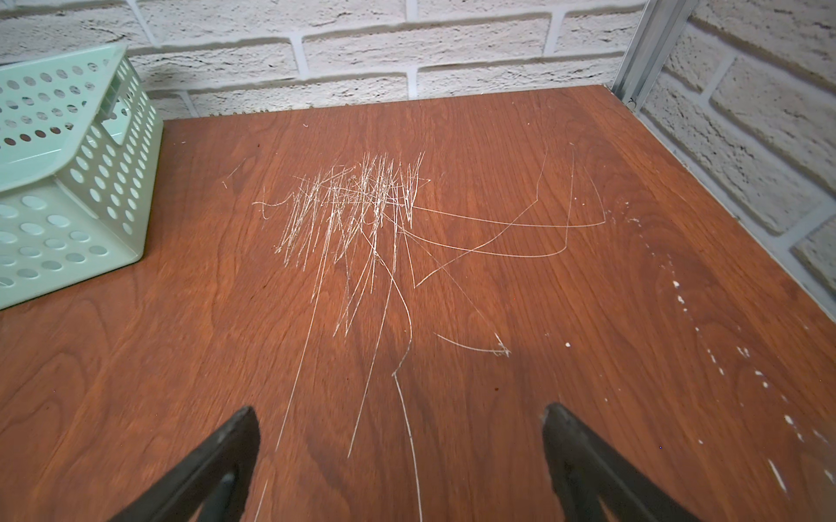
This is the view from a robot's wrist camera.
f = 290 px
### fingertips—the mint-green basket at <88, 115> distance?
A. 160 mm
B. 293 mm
B

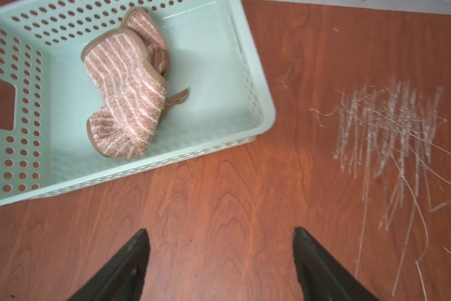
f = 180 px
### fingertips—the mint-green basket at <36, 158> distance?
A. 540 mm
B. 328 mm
B

